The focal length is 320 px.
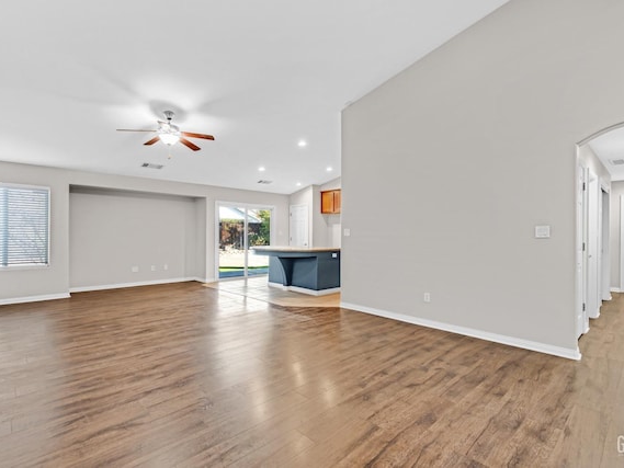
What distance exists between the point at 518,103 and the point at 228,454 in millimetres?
4257

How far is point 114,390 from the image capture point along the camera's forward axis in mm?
2468

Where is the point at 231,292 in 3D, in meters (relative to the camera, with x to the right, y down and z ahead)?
(-1.70, 1.24, 6.74)

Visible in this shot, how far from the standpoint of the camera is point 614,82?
303cm

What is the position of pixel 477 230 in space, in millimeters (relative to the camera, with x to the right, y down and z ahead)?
(2001, -40, 3845)

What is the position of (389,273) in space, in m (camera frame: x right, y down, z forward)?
(1.15, 0.58, 4.69)

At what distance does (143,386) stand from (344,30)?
13.2ft

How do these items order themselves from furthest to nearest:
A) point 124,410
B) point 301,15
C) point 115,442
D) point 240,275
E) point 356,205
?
point 240,275
point 356,205
point 301,15
point 124,410
point 115,442

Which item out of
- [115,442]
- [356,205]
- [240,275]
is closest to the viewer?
[115,442]

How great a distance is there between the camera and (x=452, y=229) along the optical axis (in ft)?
13.3

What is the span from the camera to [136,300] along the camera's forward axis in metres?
5.89

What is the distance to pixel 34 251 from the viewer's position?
5794 mm

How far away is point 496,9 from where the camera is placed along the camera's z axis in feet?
12.2

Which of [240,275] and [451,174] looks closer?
[451,174]

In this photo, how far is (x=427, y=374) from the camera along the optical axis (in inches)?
110

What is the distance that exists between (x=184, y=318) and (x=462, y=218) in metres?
4.05

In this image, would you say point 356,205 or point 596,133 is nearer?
point 596,133

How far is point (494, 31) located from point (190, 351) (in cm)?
499

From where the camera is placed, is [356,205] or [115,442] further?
[356,205]

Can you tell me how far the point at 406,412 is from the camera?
7.19 ft

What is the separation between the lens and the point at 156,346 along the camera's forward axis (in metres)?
3.44

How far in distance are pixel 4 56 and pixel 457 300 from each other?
219 inches

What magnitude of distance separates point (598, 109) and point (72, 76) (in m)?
5.45
